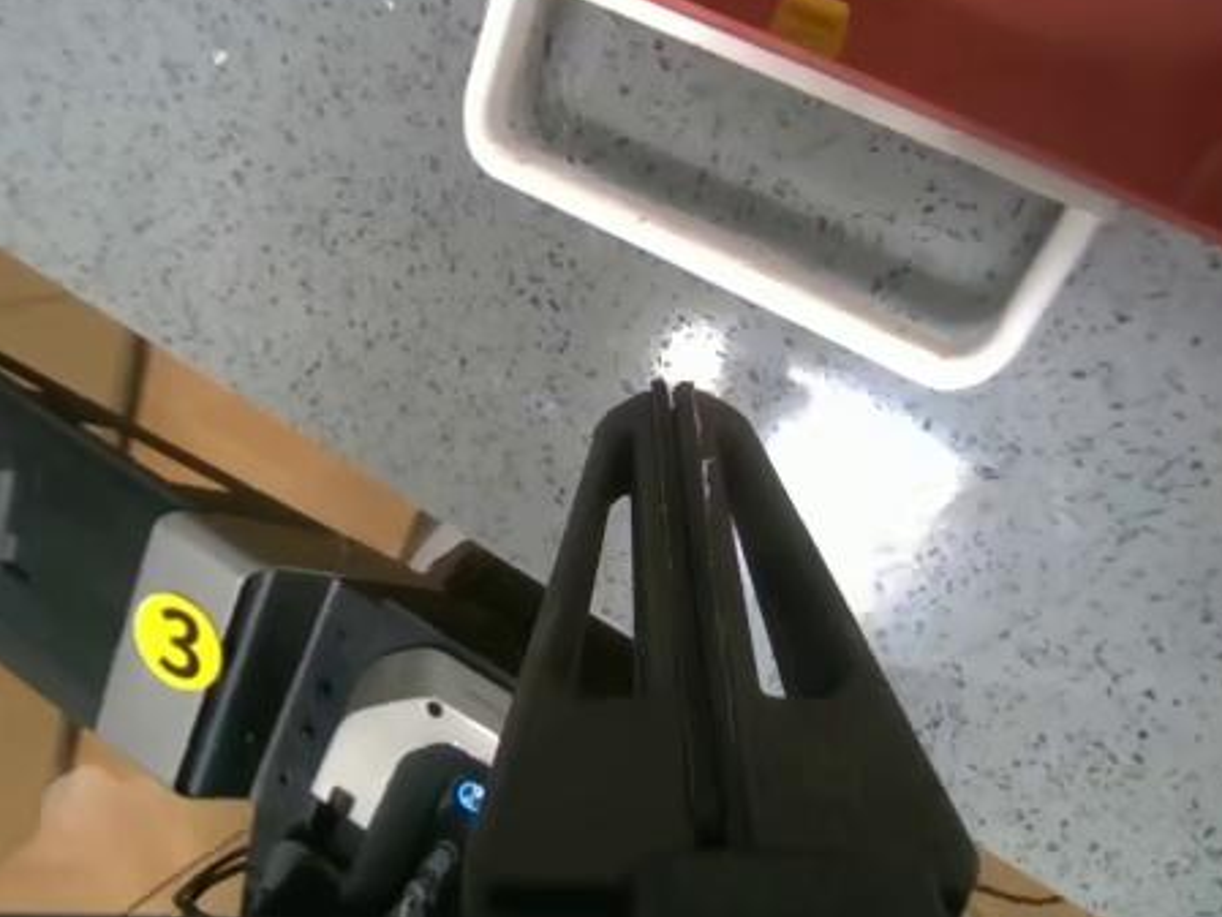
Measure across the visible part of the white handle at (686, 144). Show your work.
Real size ≈ 14.8 cm
Edge pixels: (477, 52), (1047, 305)
Size in pixels = sqrt((1047 - 477)^2 + (305 - 52)^2) = 624 px
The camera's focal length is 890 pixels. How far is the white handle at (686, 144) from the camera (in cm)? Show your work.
Depth = focal length * real size / size in pixels = 890 * 14.8 / 624 = 21.1 cm
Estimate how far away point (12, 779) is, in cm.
164.4
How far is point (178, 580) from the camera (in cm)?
39.7
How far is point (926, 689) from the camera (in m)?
0.266
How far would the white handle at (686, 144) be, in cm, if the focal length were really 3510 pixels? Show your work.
Depth = focal length * real size / size in pixels = 3510 * 14.8 / 624 = 83.2 cm
